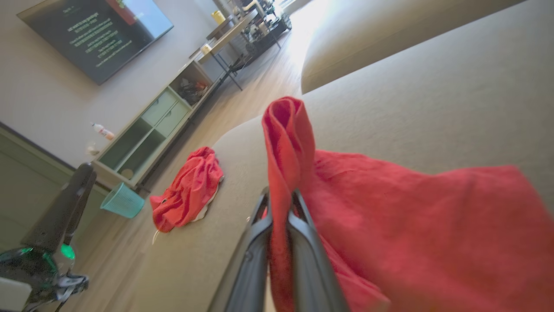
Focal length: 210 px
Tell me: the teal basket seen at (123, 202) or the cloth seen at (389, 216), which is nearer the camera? I'd say the cloth.
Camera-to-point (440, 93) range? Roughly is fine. About 0.2 metres from the camera.
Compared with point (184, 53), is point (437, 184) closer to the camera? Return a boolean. True
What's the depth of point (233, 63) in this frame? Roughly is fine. Somewhere near 3.1 metres.
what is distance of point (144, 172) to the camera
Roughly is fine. 1.9 metres, roughly.
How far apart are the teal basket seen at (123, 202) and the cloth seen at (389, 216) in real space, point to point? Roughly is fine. About 2.0 metres, straight-line.
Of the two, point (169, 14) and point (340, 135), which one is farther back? Point (169, 14) is deeper.
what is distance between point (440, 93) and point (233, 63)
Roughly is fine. Looks like 3.3 metres.
